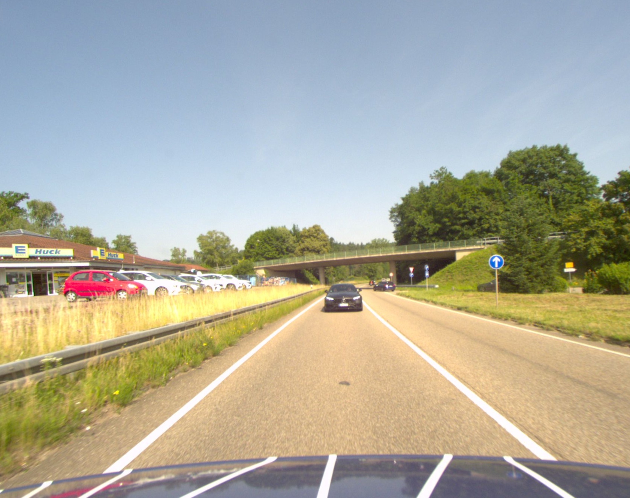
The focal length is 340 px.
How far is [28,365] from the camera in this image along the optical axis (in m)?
4.89

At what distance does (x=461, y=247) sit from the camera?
4984 cm

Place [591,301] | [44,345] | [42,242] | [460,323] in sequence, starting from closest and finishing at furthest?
[44,345], [460,323], [591,301], [42,242]

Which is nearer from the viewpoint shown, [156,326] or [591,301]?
[156,326]

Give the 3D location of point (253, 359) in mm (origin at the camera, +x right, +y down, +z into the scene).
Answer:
(-1313, 2425, 7331)

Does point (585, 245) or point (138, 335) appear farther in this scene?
point (585, 245)

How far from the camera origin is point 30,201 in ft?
226

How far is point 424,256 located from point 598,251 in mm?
24355

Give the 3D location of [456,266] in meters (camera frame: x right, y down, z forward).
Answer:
(19.96, 2.57, 46.73)

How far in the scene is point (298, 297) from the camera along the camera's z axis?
24742mm

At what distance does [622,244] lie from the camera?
34.9 m

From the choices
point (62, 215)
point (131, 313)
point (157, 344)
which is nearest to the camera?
point (157, 344)

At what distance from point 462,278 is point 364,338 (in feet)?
128

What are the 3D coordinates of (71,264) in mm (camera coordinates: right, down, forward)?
(-21731, 1620, 32038)

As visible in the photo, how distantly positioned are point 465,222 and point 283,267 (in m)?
36.9

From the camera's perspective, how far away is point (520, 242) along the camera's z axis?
24367mm

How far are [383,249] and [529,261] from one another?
108 ft

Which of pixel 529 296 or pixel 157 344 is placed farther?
pixel 529 296

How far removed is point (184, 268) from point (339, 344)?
5206 centimetres

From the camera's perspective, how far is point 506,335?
937 cm

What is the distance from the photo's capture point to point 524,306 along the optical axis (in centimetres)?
1483

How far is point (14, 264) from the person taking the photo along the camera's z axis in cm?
2950

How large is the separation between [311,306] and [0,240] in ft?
127
